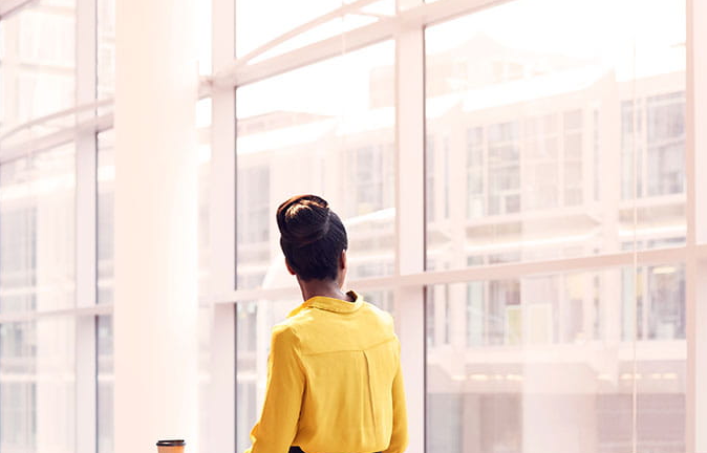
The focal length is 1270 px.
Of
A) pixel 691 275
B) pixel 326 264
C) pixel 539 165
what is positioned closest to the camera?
pixel 326 264

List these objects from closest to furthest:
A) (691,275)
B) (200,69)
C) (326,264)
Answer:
(326,264), (691,275), (200,69)

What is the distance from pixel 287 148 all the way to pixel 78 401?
3.75 m

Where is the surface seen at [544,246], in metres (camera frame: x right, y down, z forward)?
(0.93, 0.10, 6.23)

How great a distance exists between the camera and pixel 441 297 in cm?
694

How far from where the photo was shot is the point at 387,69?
7329mm

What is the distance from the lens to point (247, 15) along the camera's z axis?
8759 millimetres

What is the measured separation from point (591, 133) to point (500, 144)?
0.65 meters

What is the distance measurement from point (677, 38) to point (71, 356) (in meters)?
6.89

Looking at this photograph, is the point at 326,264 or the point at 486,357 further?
the point at 486,357

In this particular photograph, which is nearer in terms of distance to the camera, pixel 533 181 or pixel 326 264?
pixel 326 264

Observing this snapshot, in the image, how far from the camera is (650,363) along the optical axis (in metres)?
5.66

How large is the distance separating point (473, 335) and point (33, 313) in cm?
585

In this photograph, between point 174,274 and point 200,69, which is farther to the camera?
point 200,69

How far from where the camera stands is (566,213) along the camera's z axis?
6.12 meters

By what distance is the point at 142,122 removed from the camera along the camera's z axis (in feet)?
23.0

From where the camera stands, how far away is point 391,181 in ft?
23.9

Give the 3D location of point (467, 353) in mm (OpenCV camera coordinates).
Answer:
(606, 680, 6763)

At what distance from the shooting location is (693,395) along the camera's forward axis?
17.6 feet

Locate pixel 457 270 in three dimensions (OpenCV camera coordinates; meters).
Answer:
(0.54, 0.23, 6.65)

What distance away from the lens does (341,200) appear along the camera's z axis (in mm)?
7714

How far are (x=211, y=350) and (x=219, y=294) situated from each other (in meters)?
0.46

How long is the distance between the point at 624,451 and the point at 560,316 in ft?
2.38
